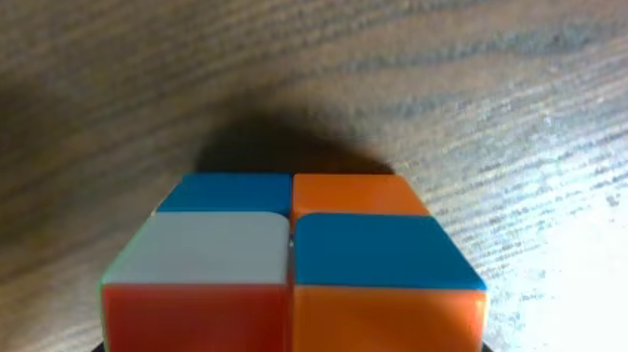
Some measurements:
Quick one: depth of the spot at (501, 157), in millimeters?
about 111 millimetres
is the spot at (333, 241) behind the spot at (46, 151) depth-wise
nope
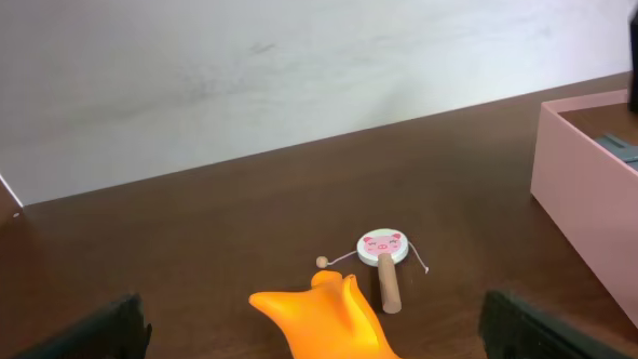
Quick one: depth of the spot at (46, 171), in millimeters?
about 638 millimetres
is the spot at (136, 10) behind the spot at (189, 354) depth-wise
yep
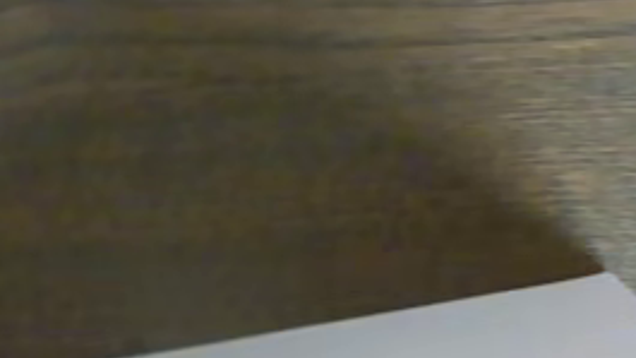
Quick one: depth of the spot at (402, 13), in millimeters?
about 137 millimetres
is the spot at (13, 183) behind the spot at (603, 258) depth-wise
yep
